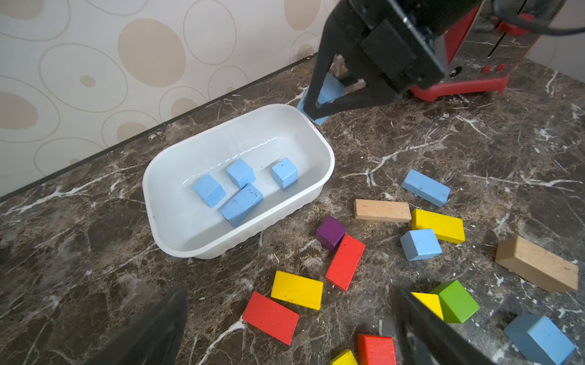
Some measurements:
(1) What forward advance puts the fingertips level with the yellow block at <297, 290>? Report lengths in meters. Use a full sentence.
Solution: In the pointing direction, the distance still to close between the jaws and the yellow block at <297, 290> is 0.102m.
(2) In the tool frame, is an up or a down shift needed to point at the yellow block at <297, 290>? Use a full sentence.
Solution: To aim directly at the yellow block at <297, 290>, the end effector must shift, in its own frame, down.
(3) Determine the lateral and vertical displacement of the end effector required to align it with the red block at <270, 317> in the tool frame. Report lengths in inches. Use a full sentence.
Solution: The in-plane displacement from the gripper axis to the red block at <270, 317> amounts to 0.9in left and 5.8in down.
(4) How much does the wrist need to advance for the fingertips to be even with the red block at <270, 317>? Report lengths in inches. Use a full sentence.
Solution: For the fingertips to be even with the red block at <270, 317>, the arm must advance 3.1in.
